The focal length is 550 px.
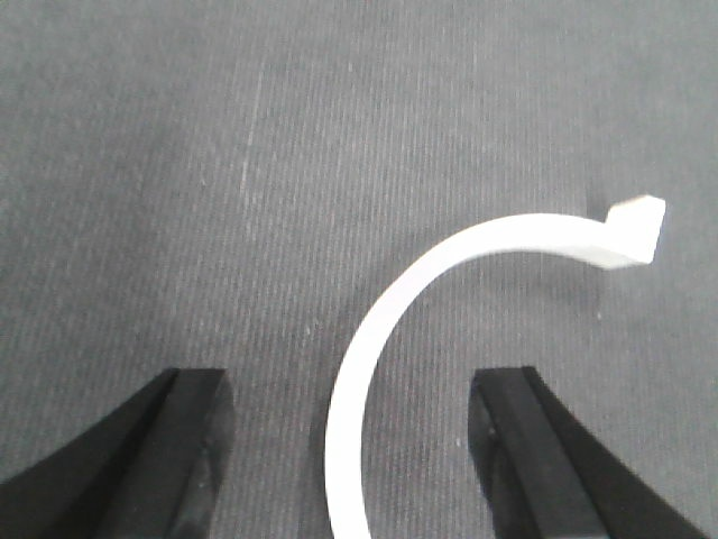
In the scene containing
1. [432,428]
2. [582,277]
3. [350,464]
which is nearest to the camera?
[350,464]

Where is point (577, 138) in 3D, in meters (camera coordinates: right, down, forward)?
(0.097, -0.044, 0.234)

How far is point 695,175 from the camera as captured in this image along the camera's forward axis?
0.242 m

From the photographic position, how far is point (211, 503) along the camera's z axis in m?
0.093

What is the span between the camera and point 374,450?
177 mm

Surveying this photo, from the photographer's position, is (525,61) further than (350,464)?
Yes

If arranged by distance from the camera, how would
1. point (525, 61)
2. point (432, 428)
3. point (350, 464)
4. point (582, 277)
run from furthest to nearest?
point (525, 61)
point (582, 277)
point (432, 428)
point (350, 464)

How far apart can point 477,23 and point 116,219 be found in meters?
0.166

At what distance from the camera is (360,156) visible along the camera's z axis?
0.209 m

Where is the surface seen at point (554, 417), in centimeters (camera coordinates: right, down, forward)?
(3.4, 2.7, 8.9)

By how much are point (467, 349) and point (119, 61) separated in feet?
0.517

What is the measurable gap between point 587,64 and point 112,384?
8.90 inches

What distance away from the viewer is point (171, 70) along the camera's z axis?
0.666 ft

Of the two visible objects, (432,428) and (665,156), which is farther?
(665,156)

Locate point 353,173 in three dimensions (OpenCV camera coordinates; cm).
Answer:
(0.5, -2.6, 20.6)

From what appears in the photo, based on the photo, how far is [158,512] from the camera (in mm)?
70

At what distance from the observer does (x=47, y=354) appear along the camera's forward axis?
167 mm

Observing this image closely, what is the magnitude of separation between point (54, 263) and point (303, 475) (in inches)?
3.94

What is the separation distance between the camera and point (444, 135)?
0.220 m

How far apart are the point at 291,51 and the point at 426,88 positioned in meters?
0.055

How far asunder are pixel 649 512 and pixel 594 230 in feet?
0.454

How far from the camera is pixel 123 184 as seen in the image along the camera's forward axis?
0.187m
